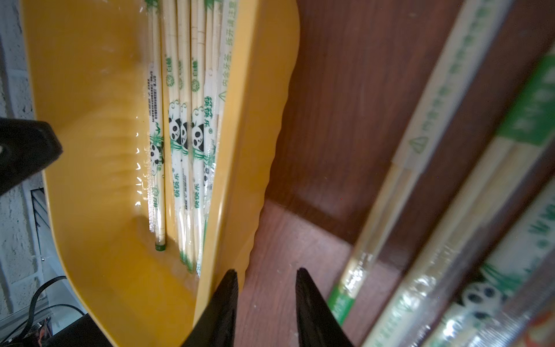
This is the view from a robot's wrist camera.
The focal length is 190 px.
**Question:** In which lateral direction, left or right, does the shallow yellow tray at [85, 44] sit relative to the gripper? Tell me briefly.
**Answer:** Left, as far as I can tell.

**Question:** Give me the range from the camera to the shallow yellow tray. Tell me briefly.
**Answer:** Approximately 13.9 centimetres.

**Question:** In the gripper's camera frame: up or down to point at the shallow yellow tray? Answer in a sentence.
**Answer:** The answer is up.

